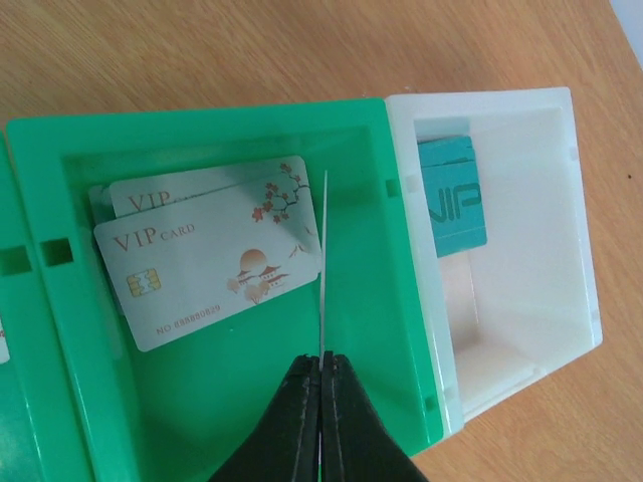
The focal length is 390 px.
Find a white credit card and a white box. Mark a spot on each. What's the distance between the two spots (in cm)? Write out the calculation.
White credit card: at (195, 261), depth: about 16.7 cm
White box: at (509, 305), depth: about 25.4 cm
Gap across the image: about 18.0 cm
Depth gap = 25.4 - 16.7 = 8.7 cm
Straight-line distance = sqrt(gap across the image^2 + depth gap^2) = sqrt(18.0^2 + 8.7^2) = 20.0 cm
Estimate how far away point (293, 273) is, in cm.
18.8
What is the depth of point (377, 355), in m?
0.176
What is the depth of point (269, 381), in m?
0.208
